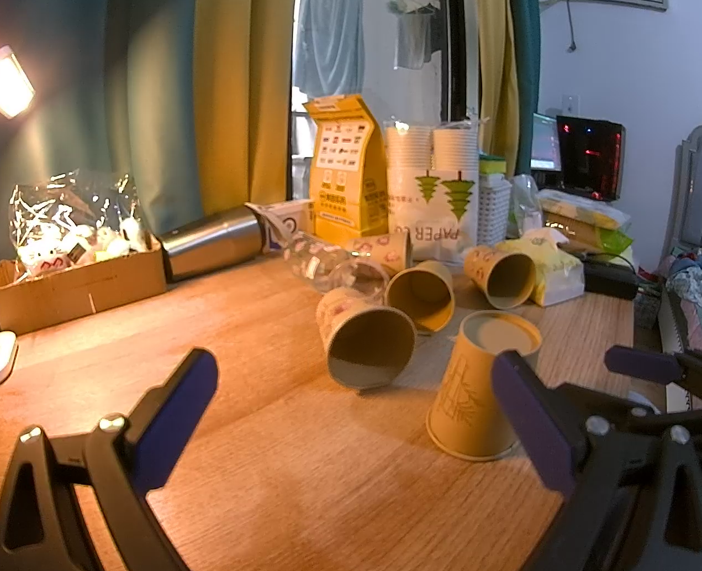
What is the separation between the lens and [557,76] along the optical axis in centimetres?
160.3

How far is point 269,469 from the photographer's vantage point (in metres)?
0.19

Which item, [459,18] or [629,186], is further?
[629,186]

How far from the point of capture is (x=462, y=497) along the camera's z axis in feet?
0.55

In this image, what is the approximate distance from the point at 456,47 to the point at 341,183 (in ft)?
3.35

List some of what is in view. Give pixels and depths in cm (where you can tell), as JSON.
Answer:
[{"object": "steel flask", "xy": [212, 249], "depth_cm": 46.1}, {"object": "clear glass", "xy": [331, 270]}, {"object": "yellow carton", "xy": [345, 177], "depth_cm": 52.4}, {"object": "cardboard box", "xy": [78, 278], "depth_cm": 31.1}]

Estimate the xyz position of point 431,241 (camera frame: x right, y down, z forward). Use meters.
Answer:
(0.123, -0.067, 0.504)

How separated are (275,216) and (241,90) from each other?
21.3 centimetres

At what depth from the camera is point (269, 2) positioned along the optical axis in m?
0.39

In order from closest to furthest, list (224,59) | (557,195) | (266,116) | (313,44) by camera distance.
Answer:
1. (224,59)
2. (266,116)
3. (557,195)
4. (313,44)

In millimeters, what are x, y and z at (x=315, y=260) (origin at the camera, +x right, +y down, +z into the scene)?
(-41, -30, 396)

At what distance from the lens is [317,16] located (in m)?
1.35

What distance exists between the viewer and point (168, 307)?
0.38 meters

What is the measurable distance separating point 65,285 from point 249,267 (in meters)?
0.28

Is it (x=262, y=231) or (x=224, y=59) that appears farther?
(x=262, y=231)

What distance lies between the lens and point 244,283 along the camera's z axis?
453mm

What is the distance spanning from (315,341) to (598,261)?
439 mm

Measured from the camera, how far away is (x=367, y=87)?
1.48m
